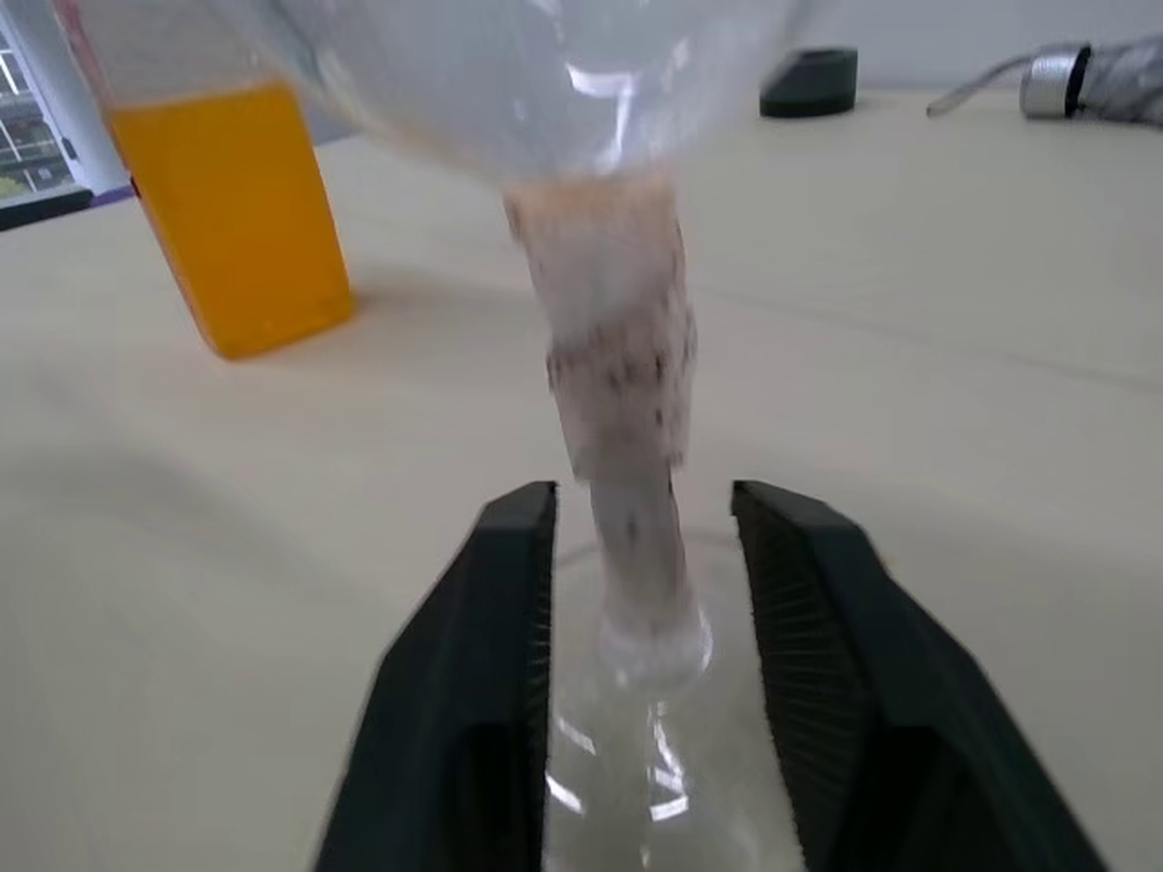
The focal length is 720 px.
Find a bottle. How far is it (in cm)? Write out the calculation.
Location: (208, 128)
Opposite edges: (136, 188), (300, 114)
Size in the image = sqrt((300 - 136)^2 + (188 - 114)^2) = 180 px
Physical size ≈ 6.1 cm
Distance from the camera = focal length * physical size / size in the image = 720 * 6.1 / 180 = 24.4 cm
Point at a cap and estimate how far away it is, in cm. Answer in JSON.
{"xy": [1051, 82], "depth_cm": 40.1}
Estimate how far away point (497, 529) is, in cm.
7.9
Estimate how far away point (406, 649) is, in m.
0.07
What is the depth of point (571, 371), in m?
0.08
